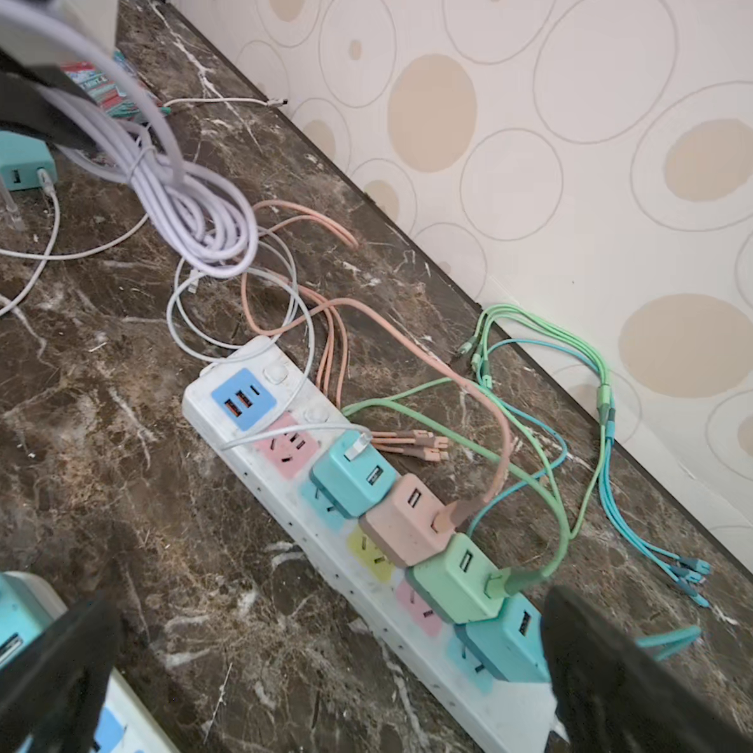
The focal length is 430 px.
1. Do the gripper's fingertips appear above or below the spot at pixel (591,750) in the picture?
above
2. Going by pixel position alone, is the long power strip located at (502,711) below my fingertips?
yes
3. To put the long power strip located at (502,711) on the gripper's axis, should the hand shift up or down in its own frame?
down
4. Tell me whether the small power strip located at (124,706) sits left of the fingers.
yes
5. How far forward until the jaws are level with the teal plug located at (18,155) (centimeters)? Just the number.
30.3
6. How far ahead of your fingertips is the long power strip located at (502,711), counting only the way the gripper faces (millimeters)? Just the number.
77
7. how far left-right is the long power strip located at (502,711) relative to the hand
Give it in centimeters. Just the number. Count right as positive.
10.3
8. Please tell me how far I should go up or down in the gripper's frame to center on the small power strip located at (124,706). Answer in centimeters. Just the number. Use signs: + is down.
13.2
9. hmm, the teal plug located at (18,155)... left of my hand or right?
left
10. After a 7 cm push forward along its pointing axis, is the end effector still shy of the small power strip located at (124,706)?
no
